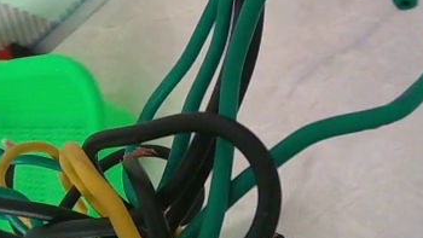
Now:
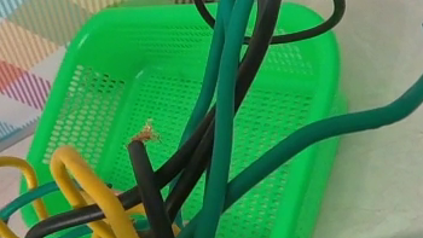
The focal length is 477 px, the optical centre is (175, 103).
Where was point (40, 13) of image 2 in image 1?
out of view
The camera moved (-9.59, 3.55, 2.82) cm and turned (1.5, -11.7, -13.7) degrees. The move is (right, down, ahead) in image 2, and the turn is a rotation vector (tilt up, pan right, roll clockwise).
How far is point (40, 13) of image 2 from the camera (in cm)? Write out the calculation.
Match in image 1: out of view, so can't triangulate
Estimated depth ≈ 59.3 cm
